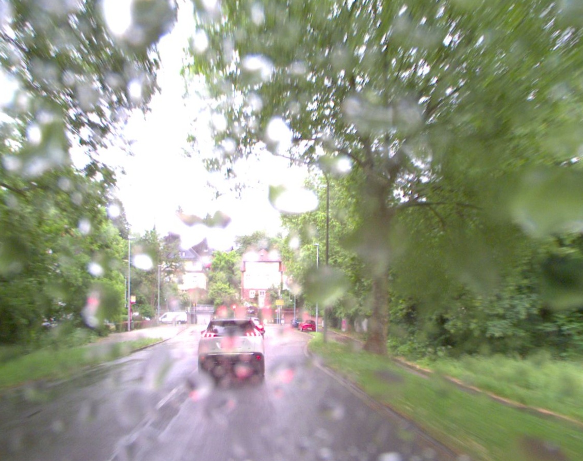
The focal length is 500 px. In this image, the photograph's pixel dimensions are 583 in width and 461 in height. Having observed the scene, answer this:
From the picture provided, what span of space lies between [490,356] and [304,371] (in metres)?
17.5

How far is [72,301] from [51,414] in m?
29.4

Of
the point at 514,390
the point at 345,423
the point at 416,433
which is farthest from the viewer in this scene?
the point at 514,390

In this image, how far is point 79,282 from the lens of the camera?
28804 millimetres

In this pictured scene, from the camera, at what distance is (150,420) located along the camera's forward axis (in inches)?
273

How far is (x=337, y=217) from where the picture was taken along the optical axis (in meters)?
56.5

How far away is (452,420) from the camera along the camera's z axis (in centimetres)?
644

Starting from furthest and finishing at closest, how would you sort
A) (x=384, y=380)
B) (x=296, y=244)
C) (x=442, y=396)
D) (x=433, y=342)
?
(x=296, y=244) → (x=433, y=342) → (x=384, y=380) → (x=442, y=396)

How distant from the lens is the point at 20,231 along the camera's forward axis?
716 inches

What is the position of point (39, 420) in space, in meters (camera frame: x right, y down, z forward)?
(-3.78, 2.79, 6.87)

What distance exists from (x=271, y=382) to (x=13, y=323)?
15.3 m

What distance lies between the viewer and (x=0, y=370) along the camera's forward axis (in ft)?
39.9

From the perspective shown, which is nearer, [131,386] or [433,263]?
[131,386]

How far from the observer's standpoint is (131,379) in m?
11.7

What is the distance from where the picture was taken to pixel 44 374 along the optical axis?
1230 centimetres

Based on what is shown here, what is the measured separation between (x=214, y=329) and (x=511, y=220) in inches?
480

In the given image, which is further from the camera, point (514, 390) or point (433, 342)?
point (433, 342)

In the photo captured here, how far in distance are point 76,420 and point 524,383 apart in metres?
18.5

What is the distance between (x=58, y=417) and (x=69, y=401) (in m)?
1.39

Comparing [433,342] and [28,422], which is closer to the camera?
[28,422]

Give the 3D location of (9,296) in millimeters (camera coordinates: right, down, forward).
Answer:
(-12635, 2884, 21279)

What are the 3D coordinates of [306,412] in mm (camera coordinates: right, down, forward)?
(219, 2813, 7522)

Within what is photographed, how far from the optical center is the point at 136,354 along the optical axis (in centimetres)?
2043
